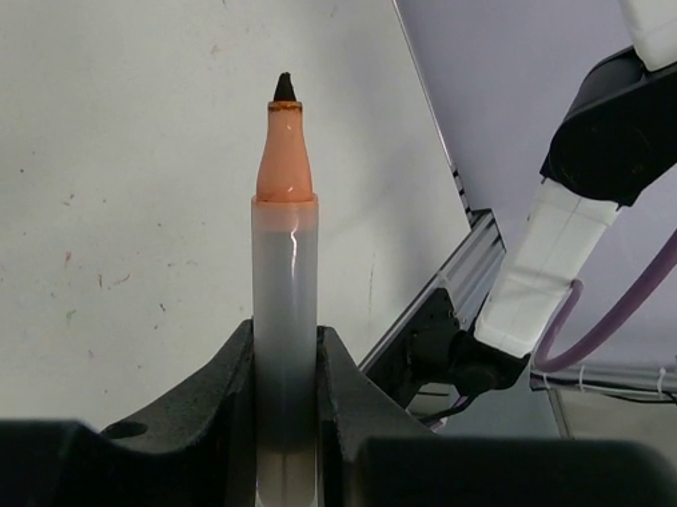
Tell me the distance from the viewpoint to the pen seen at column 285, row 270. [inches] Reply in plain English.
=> The camera sees the pen seen at column 285, row 270 at a depth of 4.3 inches.
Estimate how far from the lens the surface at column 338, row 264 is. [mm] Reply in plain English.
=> The surface at column 338, row 264 sits 547 millimetres from the camera.
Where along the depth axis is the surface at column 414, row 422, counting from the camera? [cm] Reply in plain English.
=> The estimated depth of the surface at column 414, row 422 from the camera is 8.2 centimetres.
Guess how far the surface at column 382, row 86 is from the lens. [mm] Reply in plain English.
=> Relative to the camera, the surface at column 382, row 86 sits at a depth of 628 millimetres.
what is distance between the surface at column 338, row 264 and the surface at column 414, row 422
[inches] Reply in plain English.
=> The straight-line distance between the surface at column 338, row 264 and the surface at column 414, row 422 is 18.3 inches.
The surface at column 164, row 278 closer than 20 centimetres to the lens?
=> no
